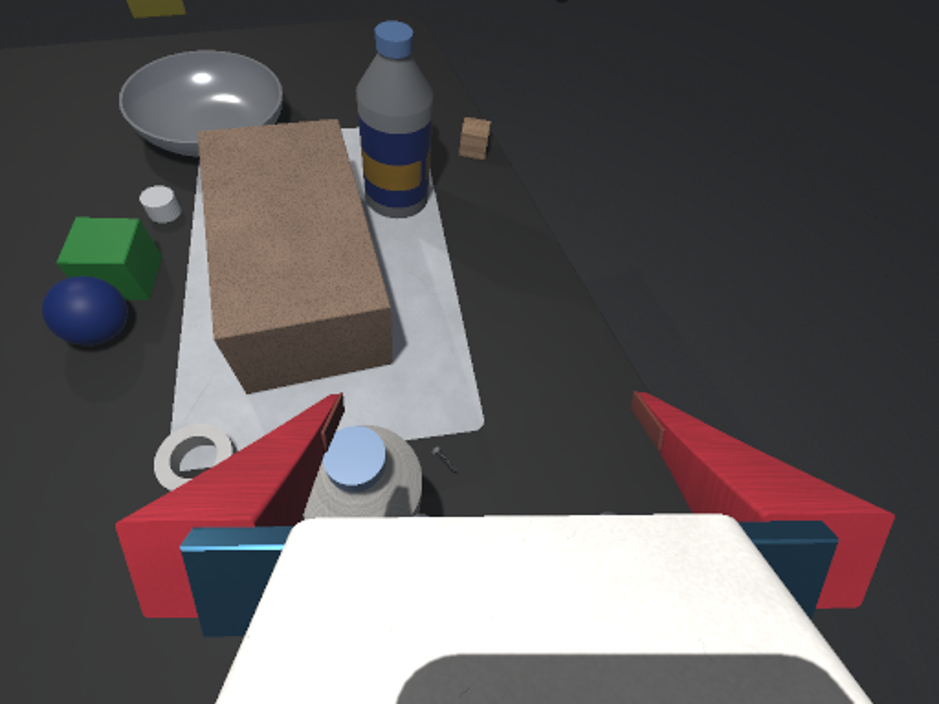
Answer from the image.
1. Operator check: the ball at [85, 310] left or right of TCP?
left
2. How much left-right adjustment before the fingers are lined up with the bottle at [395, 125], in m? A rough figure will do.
left: 0.06 m
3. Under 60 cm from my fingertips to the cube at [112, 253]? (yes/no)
yes
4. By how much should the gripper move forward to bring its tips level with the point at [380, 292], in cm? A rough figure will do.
22 cm
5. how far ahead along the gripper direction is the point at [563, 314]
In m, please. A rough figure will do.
0.32 m
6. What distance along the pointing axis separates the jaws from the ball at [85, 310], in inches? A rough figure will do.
9 in
